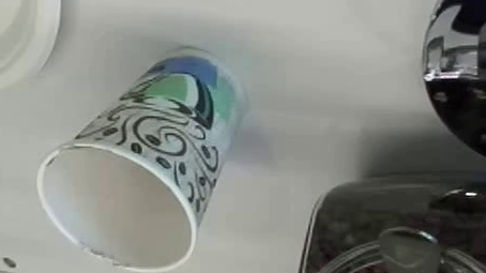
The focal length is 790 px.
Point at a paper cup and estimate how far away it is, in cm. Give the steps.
Position in the image: (191, 105)
Edges: (75, 243), (244, 98)
Size in pixels = sqrt((244 - 75)**2 + (243 - 98)**2) = 223 px
True size ~ 12.7 cm
Depth = focal length * true size / size in pixels = 790 * 12.7 / 223 = 45.0 cm
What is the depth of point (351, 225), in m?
0.420
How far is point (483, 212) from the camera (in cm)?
41.3
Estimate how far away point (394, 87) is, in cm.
43.4
